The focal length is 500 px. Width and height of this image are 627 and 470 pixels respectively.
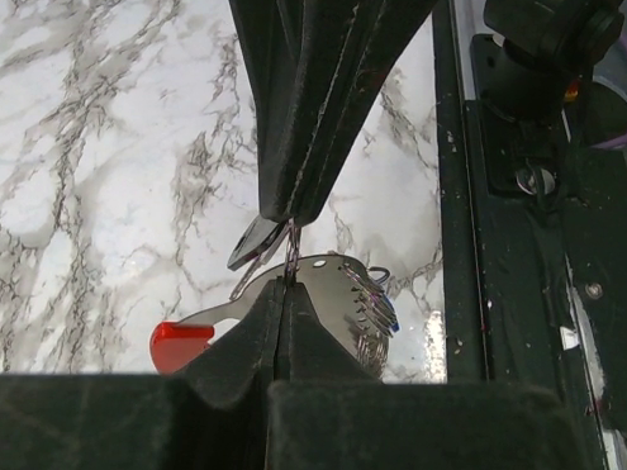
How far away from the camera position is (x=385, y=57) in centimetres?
9.6

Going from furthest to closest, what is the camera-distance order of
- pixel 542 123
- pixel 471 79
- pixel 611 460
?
1. pixel 471 79
2. pixel 542 123
3. pixel 611 460

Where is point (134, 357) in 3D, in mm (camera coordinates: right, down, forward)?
(-120, 82, 331)

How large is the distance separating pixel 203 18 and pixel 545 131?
36.8 centimetres

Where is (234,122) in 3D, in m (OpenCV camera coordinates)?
(-0.071, -0.102, 0.448)

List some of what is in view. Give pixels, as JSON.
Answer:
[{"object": "keyring", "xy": [184, 338]}]

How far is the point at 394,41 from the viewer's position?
9.4cm

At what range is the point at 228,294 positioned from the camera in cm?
35.6

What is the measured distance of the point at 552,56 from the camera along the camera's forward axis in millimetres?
343

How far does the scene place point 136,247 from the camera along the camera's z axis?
378 millimetres

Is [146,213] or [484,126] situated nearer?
[146,213]

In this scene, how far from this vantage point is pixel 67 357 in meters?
0.33

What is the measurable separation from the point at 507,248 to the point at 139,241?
28.1 cm

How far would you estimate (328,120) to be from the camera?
0.10 meters

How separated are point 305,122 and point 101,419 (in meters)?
0.08

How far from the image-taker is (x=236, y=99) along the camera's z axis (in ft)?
1.52

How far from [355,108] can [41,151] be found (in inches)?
16.46

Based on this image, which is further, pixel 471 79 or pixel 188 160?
pixel 471 79
